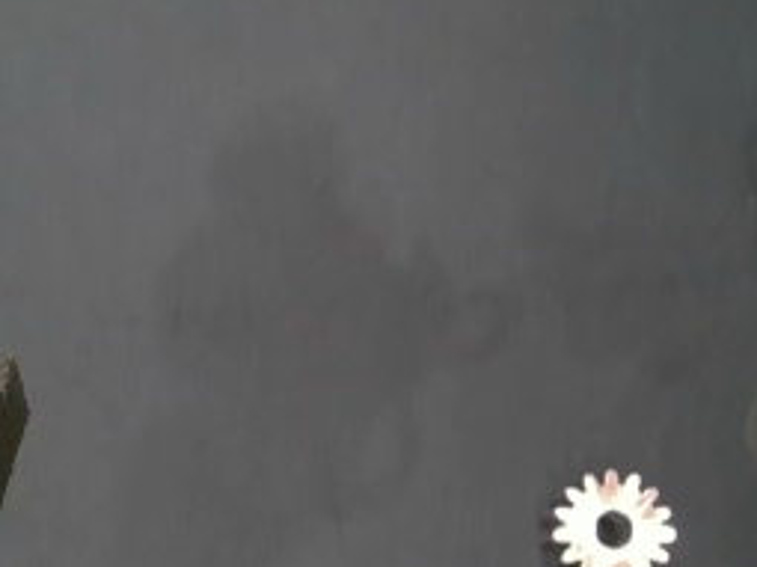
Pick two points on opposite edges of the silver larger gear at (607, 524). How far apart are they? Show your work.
Actual size ≈ 4.9 cm
Endpoints: (568, 491), (656, 566)
Size in pixels = √((656 − 568)² + (566 − 491)²) = 116 px
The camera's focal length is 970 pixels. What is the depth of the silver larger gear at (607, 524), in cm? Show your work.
Depth = focal length × actual size / size in pixels = 970 × 4.9 / 116 = 41.0 cm
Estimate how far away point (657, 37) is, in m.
0.476
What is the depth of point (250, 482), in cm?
44.0
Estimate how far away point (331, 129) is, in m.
0.471
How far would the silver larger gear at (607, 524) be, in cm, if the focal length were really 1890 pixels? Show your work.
Depth = focal length × actual size / size in pixels = 1890 × 4.9 / 116 = 79.8 cm
